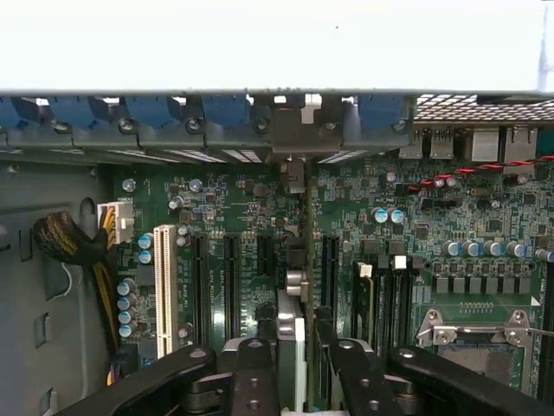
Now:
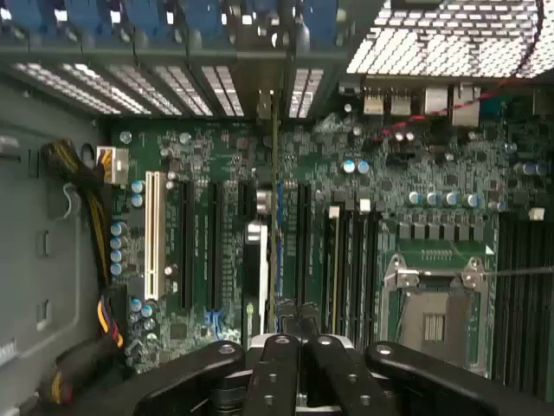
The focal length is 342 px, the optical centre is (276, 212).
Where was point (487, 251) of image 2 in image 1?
[533, 303]
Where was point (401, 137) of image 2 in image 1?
[440, 183]
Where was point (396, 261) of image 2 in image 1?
[432, 315]
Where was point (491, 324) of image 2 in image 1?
[535, 380]
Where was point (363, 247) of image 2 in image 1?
[395, 301]
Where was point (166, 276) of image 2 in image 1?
[180, 337]
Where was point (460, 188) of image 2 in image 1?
[505, 234]
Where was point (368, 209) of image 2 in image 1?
[403, 266]
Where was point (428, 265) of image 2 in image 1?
[466, 319]
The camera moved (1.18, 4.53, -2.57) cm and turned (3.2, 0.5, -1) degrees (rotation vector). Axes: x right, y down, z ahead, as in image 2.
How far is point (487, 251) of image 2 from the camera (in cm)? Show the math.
In image 1: (533, 303)
Lens distortion: small
Without the rotation = (533, 303) rotated by (-3.2, -0.5, 1) degrees = (531, 328)
Parallax in y = 328 - 251 = 77 px
Pixels from centre = 328 - 212 = 116 px
Depth = (focal length × move down - pixels from centre × move ahead) / parallax = (342 × 4.53 - 116 × (-2.57)) / 77 = (1549.26 - (-298.12)) / 77 = 1847.38 / 77 = 24.0 cm
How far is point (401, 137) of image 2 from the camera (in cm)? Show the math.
In image 1: (440, 183)
Lens distortion: small
Without the rotation = (440, 183) rotated by (-3.2, -0.5, 1) degrees = (436, 205)
Parallax in y = 205 - 137 = 68 px
Pixels from centre = 205 - 212 = -7 px
Depth = (focal length × move down - pixels from centre × move ahead) / parallax = (342 × 4.53 - (-7) × (-2.57)) / 68 = (1549.26 - 17.99) / 68 = 1531.27 / 68 = 22.5 cm
